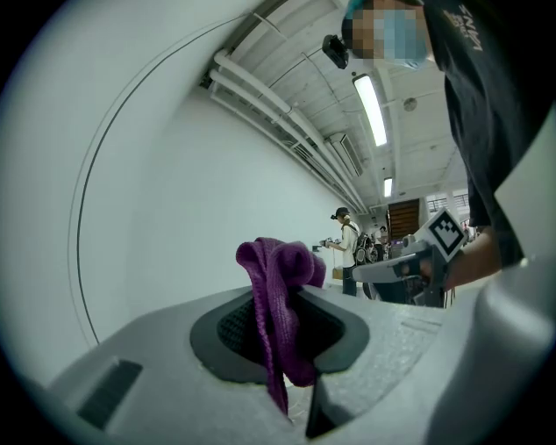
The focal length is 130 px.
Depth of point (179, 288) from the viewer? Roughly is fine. roughly 77 cm
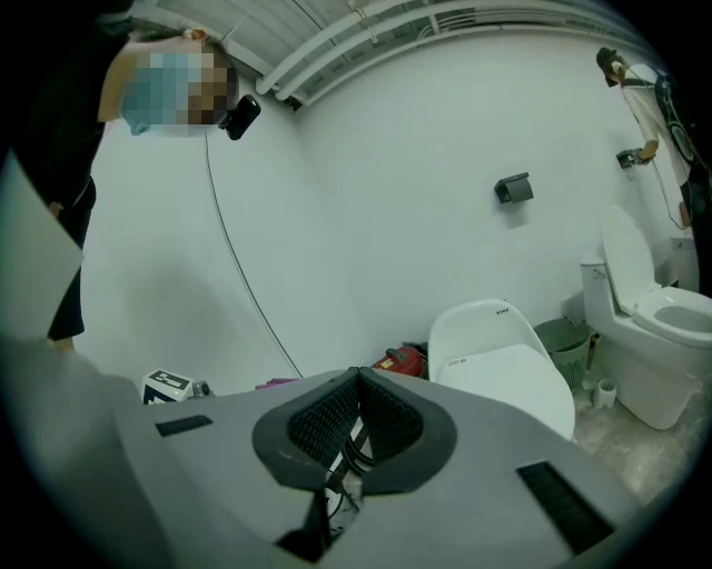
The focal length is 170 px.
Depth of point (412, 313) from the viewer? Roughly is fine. roughly 101 cm
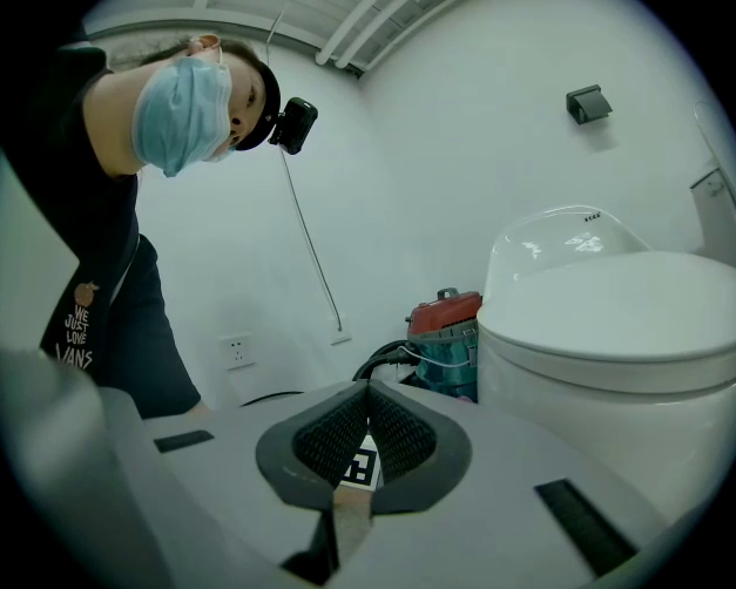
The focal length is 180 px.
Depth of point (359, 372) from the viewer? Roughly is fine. roughly 61 cm
